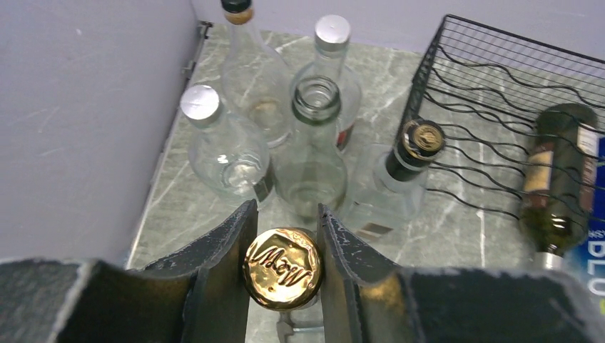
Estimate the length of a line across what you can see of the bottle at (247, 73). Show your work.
Physical size: about 8.4 cm
Opposite edges: (221, 74), (289, 72)
Size in pixels = sqrt((289 - 221)^2 + (74 - 72)^2) = 68 px
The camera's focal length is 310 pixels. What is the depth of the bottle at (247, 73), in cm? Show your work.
Distance from the camera = focal length * physical size / size in pixels = 310 * 8.4 / 68 = 38.3 cm
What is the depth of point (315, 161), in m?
0.28
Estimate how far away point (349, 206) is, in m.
0.32
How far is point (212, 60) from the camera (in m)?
0.57
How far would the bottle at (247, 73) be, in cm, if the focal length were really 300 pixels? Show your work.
Distance from the camera = focal length * physical size / size in pixels = 300 * 8.4 / 68 = 37.1 cm
